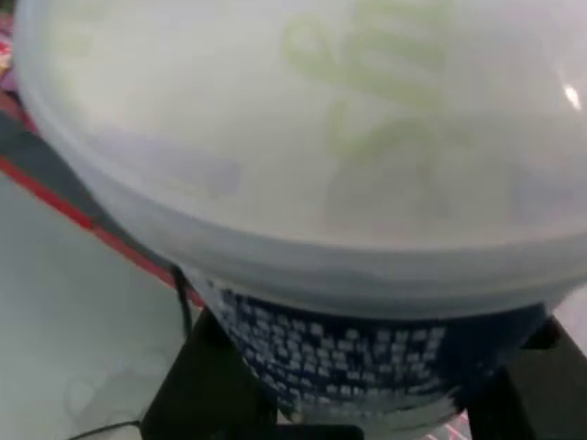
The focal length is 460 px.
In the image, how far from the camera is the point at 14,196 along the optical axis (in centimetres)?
142.3

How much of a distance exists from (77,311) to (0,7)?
2.433 feet

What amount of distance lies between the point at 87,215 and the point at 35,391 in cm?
45.4

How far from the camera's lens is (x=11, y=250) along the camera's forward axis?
1.348 meters

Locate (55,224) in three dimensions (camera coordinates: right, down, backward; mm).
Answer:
(-673, 15, -1364)

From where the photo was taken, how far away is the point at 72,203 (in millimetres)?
1312

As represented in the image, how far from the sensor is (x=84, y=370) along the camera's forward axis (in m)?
1.162

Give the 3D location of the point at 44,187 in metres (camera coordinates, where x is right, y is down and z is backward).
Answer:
(-0.696, -0.091, -1.350)

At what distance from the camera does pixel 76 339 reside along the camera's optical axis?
1.200 m

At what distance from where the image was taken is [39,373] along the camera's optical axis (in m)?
1.179

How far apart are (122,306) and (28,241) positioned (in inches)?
14.43

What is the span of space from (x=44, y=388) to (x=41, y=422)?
7.6 cm

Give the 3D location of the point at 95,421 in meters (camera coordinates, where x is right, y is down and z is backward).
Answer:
(-0.459, 0.472, -1.107)

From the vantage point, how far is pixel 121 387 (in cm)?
113.2

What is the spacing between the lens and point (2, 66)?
100.0 centimetres

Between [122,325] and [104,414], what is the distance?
0.683 feet

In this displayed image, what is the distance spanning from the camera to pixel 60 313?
1.242 metres
